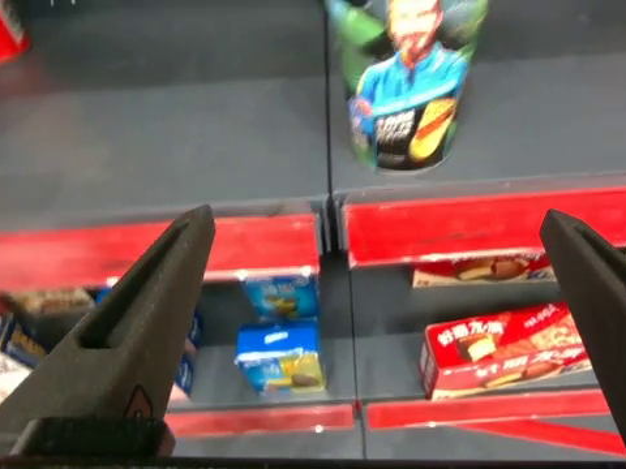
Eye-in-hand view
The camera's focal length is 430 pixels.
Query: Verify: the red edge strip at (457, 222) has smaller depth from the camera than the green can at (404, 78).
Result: No.
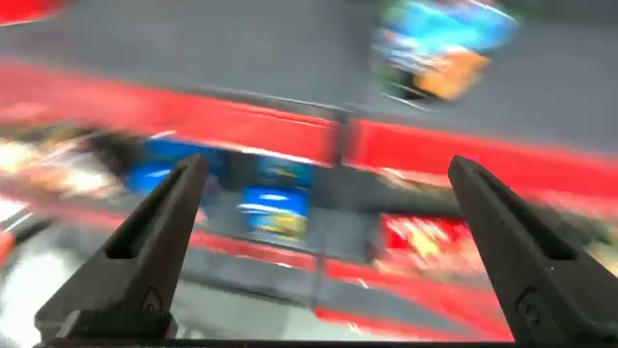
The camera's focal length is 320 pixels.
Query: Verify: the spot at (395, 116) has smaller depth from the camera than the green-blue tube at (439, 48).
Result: No.
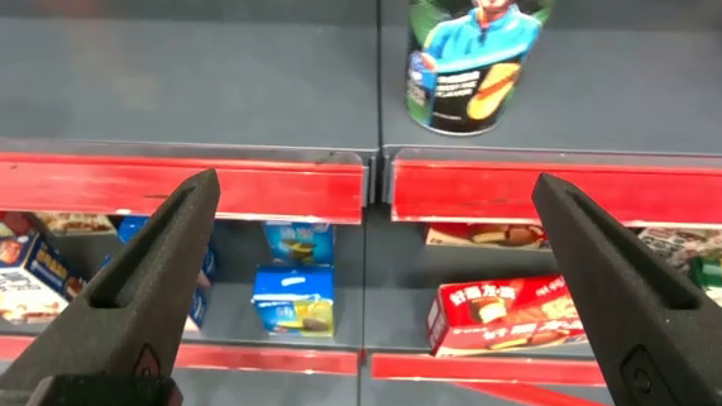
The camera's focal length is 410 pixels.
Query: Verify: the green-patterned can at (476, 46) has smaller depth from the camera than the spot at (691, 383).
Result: No.
